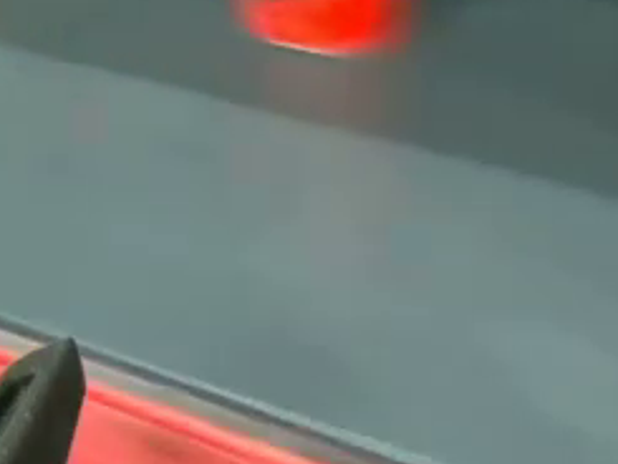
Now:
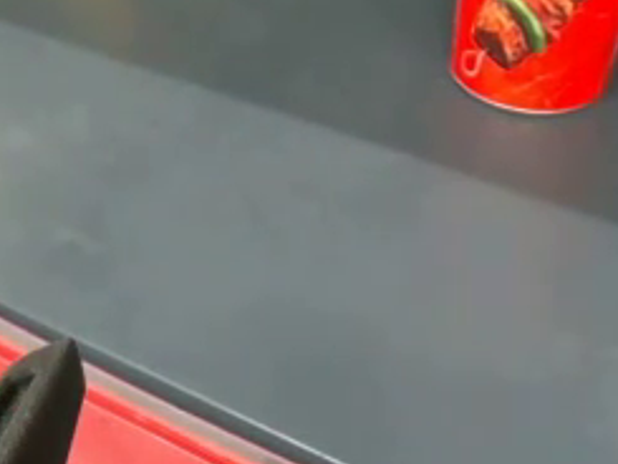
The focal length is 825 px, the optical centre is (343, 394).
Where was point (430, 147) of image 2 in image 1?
[235, 88]
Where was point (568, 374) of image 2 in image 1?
[352, 268]
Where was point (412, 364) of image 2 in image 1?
[210, 271]
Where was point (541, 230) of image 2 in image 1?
[334, 151]
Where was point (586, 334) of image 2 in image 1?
[370, 234]
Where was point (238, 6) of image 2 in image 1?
out of view
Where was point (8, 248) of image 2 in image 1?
out of view
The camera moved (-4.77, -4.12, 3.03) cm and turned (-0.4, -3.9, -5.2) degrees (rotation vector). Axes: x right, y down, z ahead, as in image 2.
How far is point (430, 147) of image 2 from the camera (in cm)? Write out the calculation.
Match in image 1: (235, 88)
Lens distortion: small
Corrected for the turn = (235, 88) rotated by (0.4, 3.9, 5.2) degrees = (320, 77)
Disparity in x = 320 - 430 = -110 px
Pixels from centre = 320 - 343 = -23 px
Depth = (focal length * move right - pixels from centre * move ahead) / disparity = (825 * (-4.77) - (-23) * 3.03) / (-110) = (-3935.25 - (-69.69)) / (-110) = -3865.56 / (-110) = 35.1 cm
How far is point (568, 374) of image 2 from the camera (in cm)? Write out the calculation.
Match in image 1: (352, 268)
Lens distortion: small
Corrected for the turn = (352, 268) rotated by (0.4, 3.9, 5.2) degrees = (420, 266)
Disparity in x = 420 - 568 = -148 px
Pixels from centre = 420 - 343 = 77 px
Depth = (focal length * move right - pixels from centre * move ahead) / disparity = (825 * (-4.77) - 77 * 3.03) / (-148) = (-3935.25 - 233.31) / (-148) = -4168.56 / (-148) = 28.2 cm
